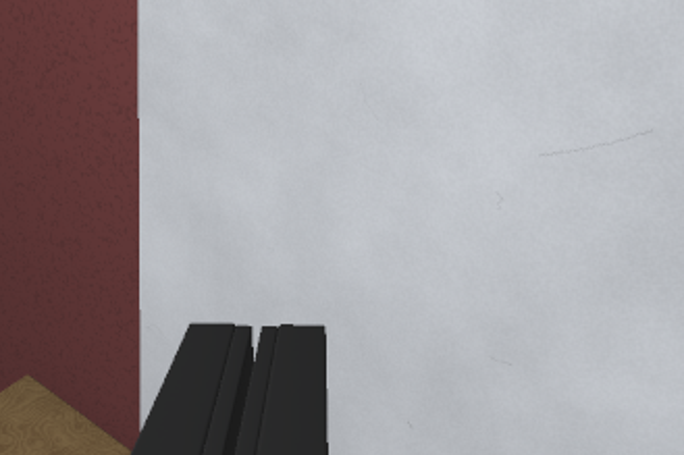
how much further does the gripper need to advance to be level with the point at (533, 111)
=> Roughly 6.7 cm
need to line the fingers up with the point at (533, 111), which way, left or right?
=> Right
